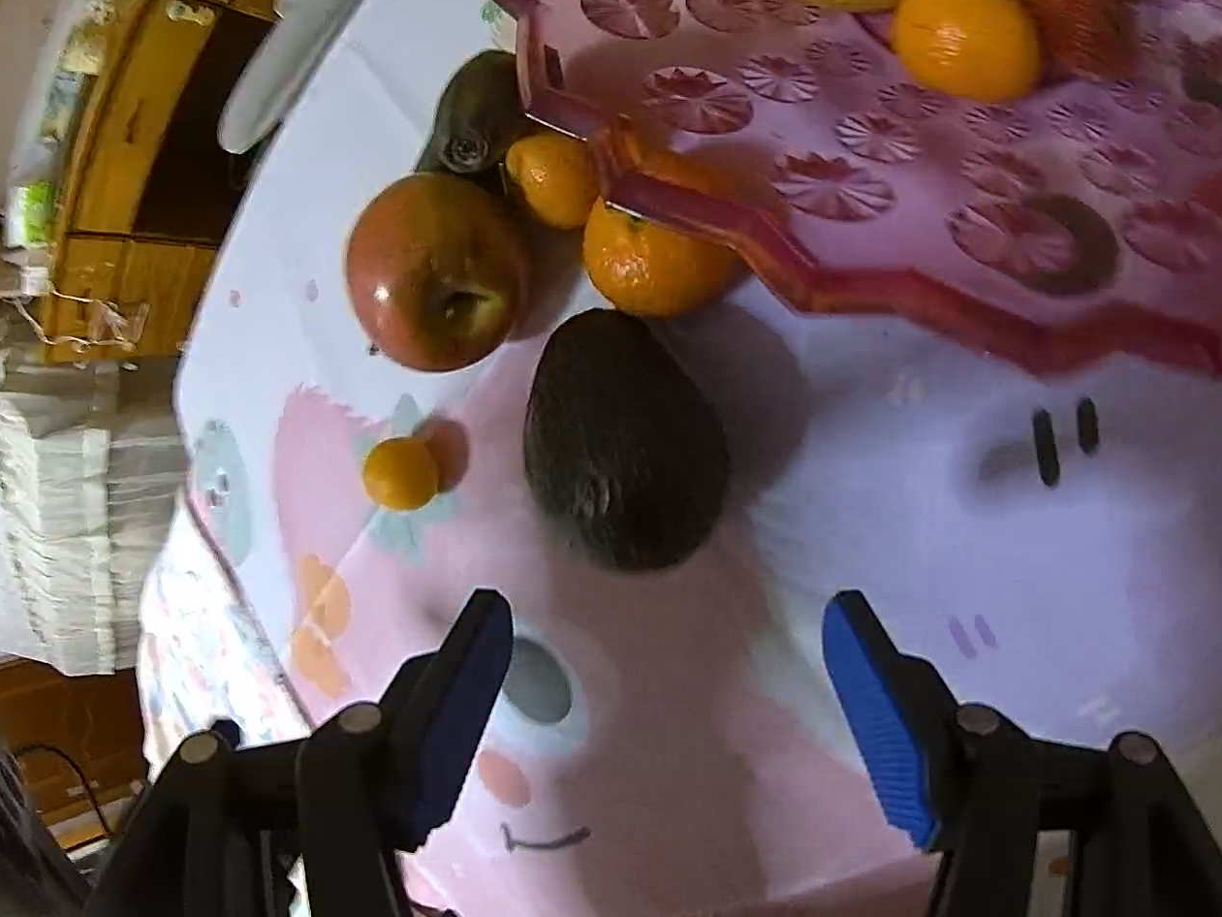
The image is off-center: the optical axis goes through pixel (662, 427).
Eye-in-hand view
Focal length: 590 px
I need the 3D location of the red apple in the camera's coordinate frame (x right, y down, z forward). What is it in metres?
(-0.070, -0.051, 0.162)
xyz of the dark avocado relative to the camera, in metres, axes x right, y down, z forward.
(-0.010, 0.000, 0.146)
